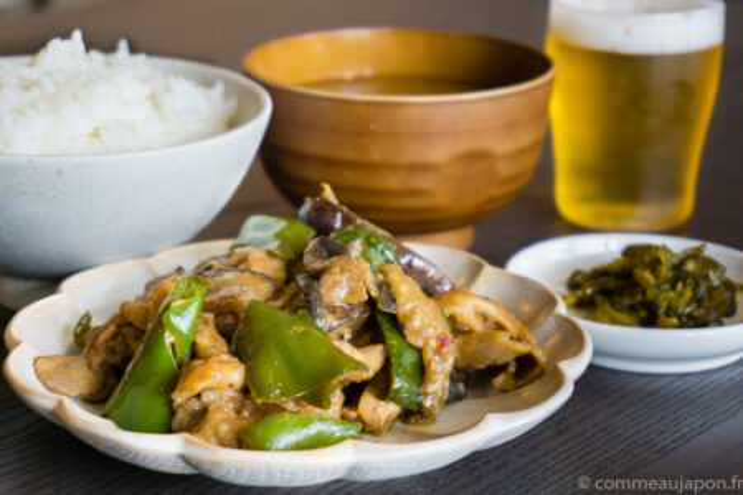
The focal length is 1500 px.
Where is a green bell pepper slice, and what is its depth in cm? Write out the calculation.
Position in the image: (159, 362)
Edges: (127, 429), (195, 276)
Size in the image = sqrt((195 - 127)^2 + (429 - 276)^2) = 167 px
Real size: about 5.1 cm
Depth = focal length * real size / size in the image = 1500 * 5.1 / 167 = 45.8 cm
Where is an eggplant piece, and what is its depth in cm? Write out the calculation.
Position in the image: (344, 216)
Edges: (304, 200), (453, 286)
Size in the image = sqrt((453 - 304)^2 + (286 - 200)^2) = 172 px
Real size: about 6.0 cm
Depth = focal length * real size / size in the image = 1500 * 6.0 / 172 = 52.3 cm
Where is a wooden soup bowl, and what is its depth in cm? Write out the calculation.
Position in the image: (406, 131)
Edges: (274, 111), (542, 137)
Size in the image = sqrt((542 - 274)^2 + (137 - 111)^2) = 269 px
Real size: about 11.0 cm
Depth = focal length * real size / size in the image = 1500 * 11.0 / 269 = 61.3 cm
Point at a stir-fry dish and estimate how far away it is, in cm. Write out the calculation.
Position in the image: (293, 340)
Edges: (35, 365), (515, 320)
Size in the image = sqrt((515 - 35)^2 + (365 - 320)^2) = 482 px
Real size: about 15.4 cm
Depth = focal length * real size / size in the image = 1500 * 15.4 / 482 = 47.9 cm
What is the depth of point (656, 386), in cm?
52.5
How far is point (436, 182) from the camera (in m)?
0.608
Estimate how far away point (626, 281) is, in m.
0.561
